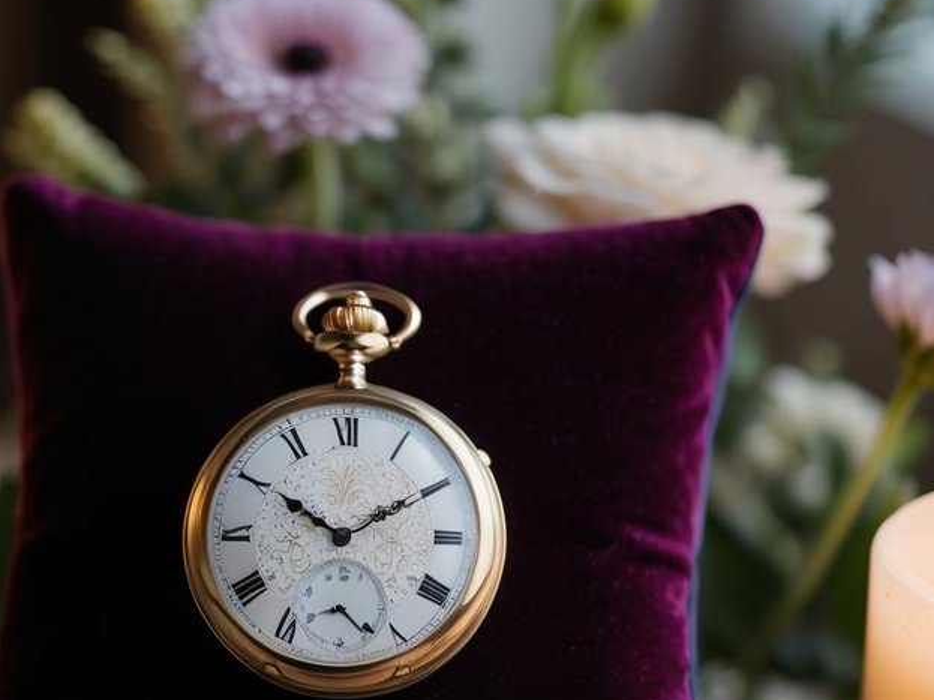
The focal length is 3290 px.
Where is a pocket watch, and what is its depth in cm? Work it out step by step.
Location: (344, 520)
Endpoints: (333, 696), (366, 284)
Apparent size = √((366 − 333)² + (696 − 284)²) = 413 px
True size ≈ 6.7 cm
Depth = focal length × true size ÷ apparent size = 3290 × 6.7 ÷ 413 = 53.4 cm
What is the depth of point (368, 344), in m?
0.540
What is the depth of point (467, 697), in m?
0.531
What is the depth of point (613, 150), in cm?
62.3
